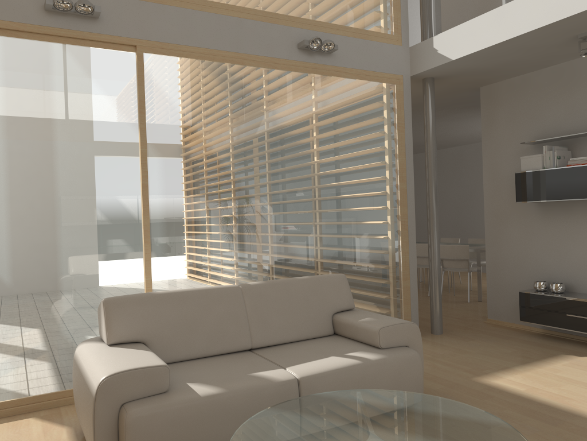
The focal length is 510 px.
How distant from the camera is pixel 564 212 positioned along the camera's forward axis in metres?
5.01

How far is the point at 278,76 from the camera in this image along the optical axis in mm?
4515

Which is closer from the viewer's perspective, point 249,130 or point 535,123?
point 249,130

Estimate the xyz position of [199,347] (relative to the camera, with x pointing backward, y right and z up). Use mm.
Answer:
(-3152, -585, -787)

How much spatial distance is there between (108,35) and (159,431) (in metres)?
2.87

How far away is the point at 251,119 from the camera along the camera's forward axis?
4380 millimetres

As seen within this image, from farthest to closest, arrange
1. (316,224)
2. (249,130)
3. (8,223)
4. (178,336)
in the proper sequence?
(316,224) > (249,130) > (8,223) > (178,336)

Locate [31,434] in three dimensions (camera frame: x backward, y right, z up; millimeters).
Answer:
(-3153, -1627, -1324)

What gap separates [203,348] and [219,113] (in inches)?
78.5

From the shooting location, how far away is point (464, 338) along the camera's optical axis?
5150 mm

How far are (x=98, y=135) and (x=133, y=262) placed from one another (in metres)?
0.99

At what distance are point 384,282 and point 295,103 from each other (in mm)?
1962

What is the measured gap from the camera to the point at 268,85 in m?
4.46

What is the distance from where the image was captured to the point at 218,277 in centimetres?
422

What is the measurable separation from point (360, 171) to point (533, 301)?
214 centimetres

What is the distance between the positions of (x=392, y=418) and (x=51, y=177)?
2829 millimetres

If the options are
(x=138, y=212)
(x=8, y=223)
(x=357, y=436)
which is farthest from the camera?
(x=138, y=212)

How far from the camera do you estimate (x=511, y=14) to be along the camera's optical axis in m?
4.20

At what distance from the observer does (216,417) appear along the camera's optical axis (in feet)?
8.30

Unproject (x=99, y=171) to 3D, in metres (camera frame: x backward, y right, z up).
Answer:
(-3.79, -1.45, 0.37)

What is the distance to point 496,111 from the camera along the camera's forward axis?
18.6 ft

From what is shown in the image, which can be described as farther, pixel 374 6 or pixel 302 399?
pixel 374 6

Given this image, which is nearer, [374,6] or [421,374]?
[421,374]
